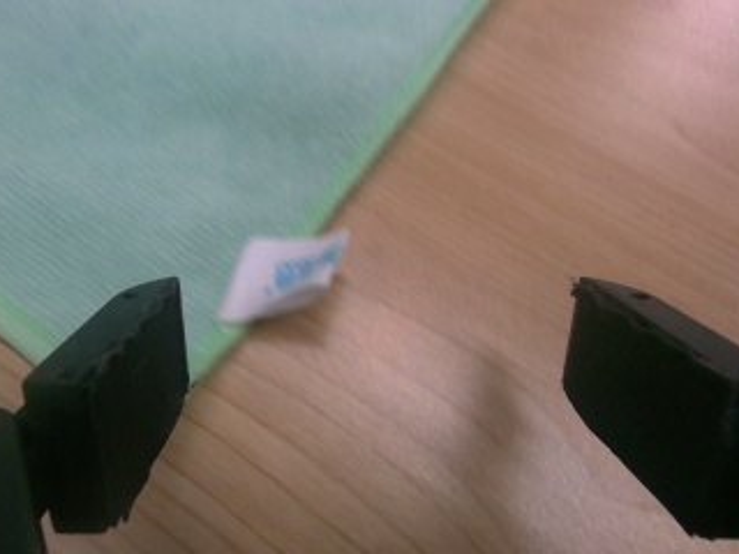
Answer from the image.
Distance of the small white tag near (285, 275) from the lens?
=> 13.1 cm
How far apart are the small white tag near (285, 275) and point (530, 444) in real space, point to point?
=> 7.2 cm
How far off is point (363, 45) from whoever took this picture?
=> 16.6 cm
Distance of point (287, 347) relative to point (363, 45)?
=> 10.5 cm
